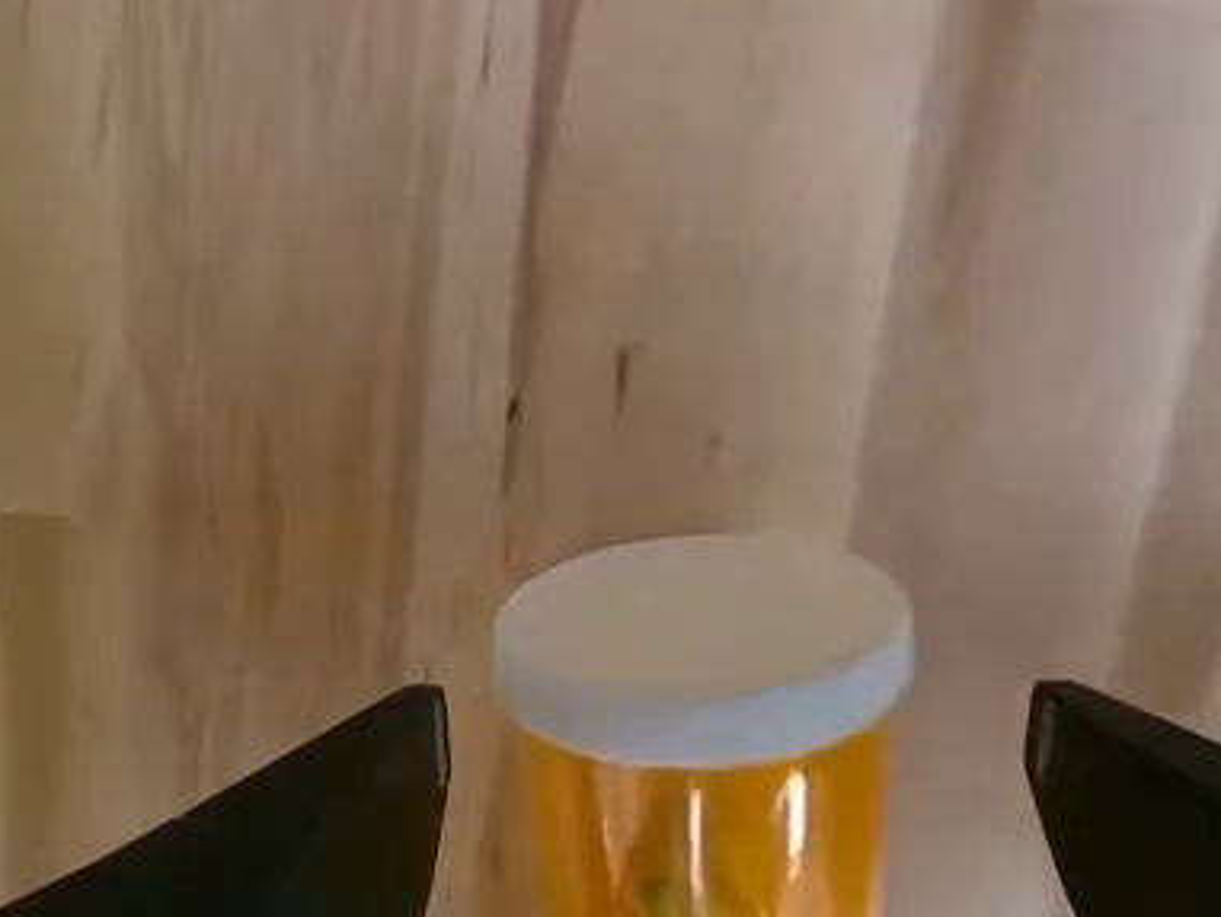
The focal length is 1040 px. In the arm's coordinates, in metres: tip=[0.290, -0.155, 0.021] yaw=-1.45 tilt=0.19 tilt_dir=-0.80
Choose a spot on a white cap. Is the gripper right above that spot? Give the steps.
White cap: pixel (704, 637)
Spot straight below the gripper: (755, 718)
Error right in the picture ≈ -0.005 m
Error up in the picture ≈ 0.009 m
Picture right, in the arm's axes = (cos(yaw), sin(yaw)) = (cos(-1.45), sin(-1.45)) = (0.121, -0.993)
Picture up, in the arm's axes = (-sin(yaw), cos(yaw)) = (0.993, 0.121)
Move = error right * picture right + error up * picture up = -0.005 * (0.121, -0.993) + 0.009 * (0.993, 0.121) = (0.008, 0.006) m
New position = tip + move = (0.290, -0.155) + (0.008, 0.006) = (0.298, -0.149) m
Length of the move = sqrt(0.008^2 + 0.006^2) = 0.010 m
Lined up (within 0.02 m)? 0.010 < 0.02, so yes
